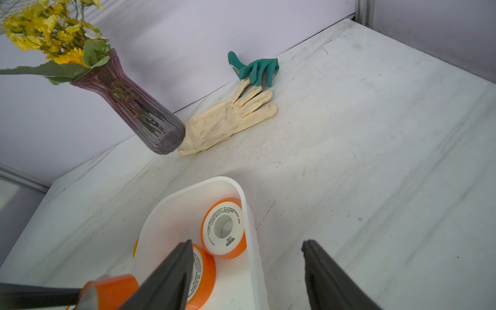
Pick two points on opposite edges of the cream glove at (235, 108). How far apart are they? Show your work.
True size ~ 23.4 cm
Edge pixels: (185, 134), (271, 91)
Size in the image = sqrt((271 - 185)**2 + (134 - 91)**2) = 96 px
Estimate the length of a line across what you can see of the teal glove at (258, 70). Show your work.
True size ~ 11.6 cm
Edge pixels: (232, 66), (276, 73)
Size in the image = sqrt((276 - 232)**2 + (73 - 66)**2) = 45 px
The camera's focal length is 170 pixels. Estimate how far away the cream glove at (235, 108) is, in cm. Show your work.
Depth = focal length * true size / size in the image = 170 * 23.4 / 96 = 41.4 cm
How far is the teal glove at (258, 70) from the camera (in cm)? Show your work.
Depth = focal length * true size / size in the image = 170 * 11.6 / 45 = 43.8 cm
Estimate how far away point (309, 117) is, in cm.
32.9
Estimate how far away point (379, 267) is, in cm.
18.0
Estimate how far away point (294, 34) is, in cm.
47.3
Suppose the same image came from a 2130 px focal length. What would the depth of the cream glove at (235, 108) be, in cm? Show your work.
Depth = focal length * true size / size in the image = 2130 * 23.4 / 96 = 519.2 cm
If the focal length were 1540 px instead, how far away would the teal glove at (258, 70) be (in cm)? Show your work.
Depth = focal length * true size / size in the image = 1540 * 11.6 / 45 = 397.0 cm
